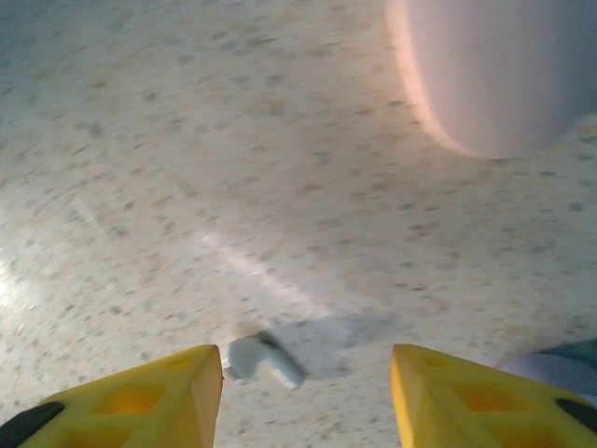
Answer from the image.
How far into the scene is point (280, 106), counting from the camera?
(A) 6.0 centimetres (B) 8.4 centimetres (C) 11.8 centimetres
C

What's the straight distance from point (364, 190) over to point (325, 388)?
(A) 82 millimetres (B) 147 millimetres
A

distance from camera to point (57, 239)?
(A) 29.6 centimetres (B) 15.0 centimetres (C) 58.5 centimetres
B

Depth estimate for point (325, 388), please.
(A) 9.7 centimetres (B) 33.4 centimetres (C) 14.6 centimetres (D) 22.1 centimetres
C

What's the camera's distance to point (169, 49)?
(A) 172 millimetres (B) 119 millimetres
B

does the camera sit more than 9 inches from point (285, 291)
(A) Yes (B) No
B

